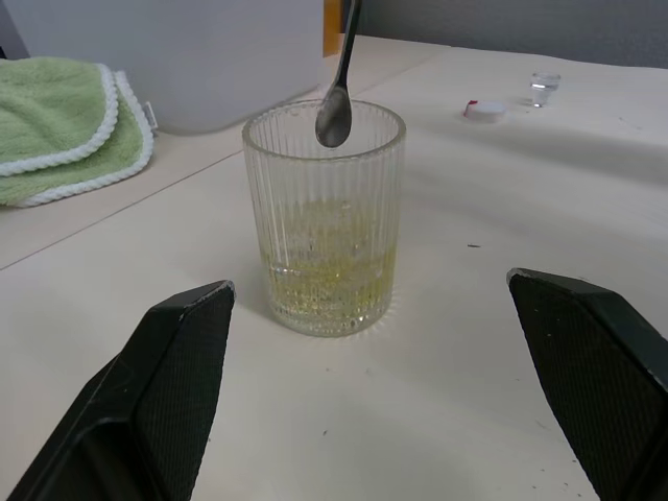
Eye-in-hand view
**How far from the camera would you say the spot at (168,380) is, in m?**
Close to 0.065 m.

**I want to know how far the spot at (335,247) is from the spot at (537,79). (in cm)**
Roughly 38.6 cm.

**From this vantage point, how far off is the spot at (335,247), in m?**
It's about 0.181 m away.

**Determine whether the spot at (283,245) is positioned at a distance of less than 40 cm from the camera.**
Yes

